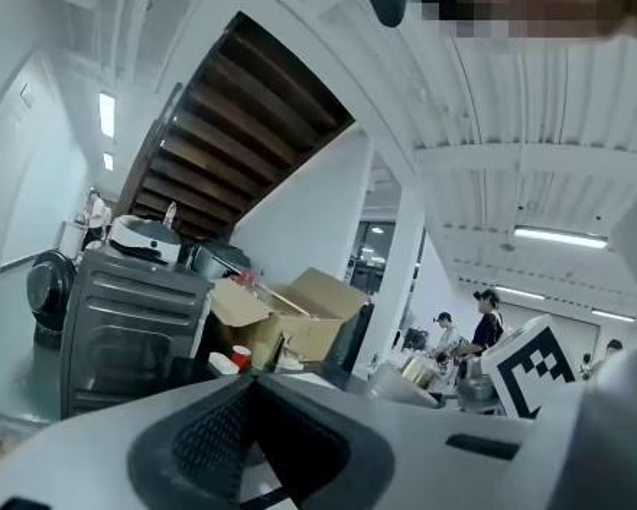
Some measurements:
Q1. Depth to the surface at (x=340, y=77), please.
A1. Its depth is about 1326 mm.

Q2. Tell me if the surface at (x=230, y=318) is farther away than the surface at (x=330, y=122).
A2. no

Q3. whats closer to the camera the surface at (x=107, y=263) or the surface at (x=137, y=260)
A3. The surface at (x=107, y=263) is the nearer one.

